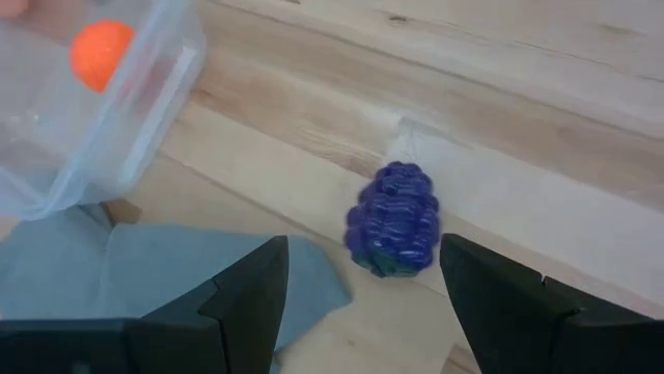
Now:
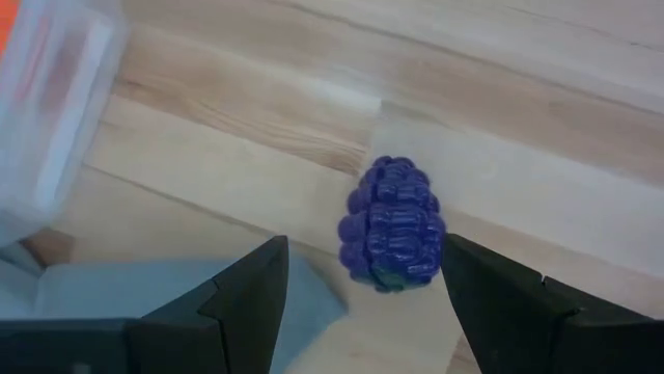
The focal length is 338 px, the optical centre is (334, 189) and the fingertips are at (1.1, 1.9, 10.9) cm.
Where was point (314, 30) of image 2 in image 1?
[349, 57]
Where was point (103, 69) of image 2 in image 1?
[185, 80]
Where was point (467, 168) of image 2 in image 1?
[472, 181]
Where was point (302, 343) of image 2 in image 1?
[306, 326]
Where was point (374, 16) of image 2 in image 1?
[401, 47]
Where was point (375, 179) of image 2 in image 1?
[382, 177]
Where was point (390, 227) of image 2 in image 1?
[387, 214]
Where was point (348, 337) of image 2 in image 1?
[349, 324]
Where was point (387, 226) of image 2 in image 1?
[384, 213]
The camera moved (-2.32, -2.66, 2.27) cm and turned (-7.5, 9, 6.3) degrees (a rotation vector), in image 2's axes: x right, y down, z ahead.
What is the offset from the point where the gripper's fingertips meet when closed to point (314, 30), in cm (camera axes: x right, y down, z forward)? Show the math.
In image 1: (349, 57)
Lens distortion: small
With the camera's turn undone = (349, 57) rotated by (7.5, -9, -6.3) degrees = (277, 4)
Disparity in x = 277 - 314 = -37 px
Pixels from centre = 277 - 334 = -57 px
Depth = (focal length * move right - pixels from centre * move ahead) / disparity = (338 * (-2.32) - (-57) * 2.27) / (-37) = (-784.16 - (-129.39)) / (-37) = -654.77 / (-37) = 17.7 cm
Right of the camera = (x - centre x) * depth / focal length = (314 - 334) * 17.7 / 338 = -1.0 cm
Down from the camera = (y - centre y) * depth / focal length = (30 - 189) * 17.7 / 338 = -8.3 cm
Offset = (right, down, depth) - fingertips = (-1.0, -8.3, 17.7) - (1.1, 1.9, 10.9) = (-2.1, -10.2, 6.8) cm
Would the fingertips close on that exact spot? no
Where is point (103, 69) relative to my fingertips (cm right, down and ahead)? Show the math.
In image 1: (185, 80)
Lens distortion: small
With the camera's turn undone = (185, 80) rotated by (7.5, -9, -6.3) degrees = (90, 39)
Disparity in y = 39 - 69 = -30 px
Pixels from centre = 39 - 189 = -150 px
Depth = (focal length * move down - pixels from centre * move ahead) / disparity = (338 * (-2.66) - (-150) * 2.27) / (-30) = (-899.08 - (-340.5)) / (-30) = -558.58 / (-30) = 18.6 cm
Right of the camera ~ -12.9 cm
Down from the camera ~ -6.7 cm
Offset = (right, down, depth) - fingertips = (-12.9, -6.7, 18.6) - (1.1, 1.9, 10.9) = (-14.0, -8.6, 7.7) cm
Would the fingertips close on that exact spot? no
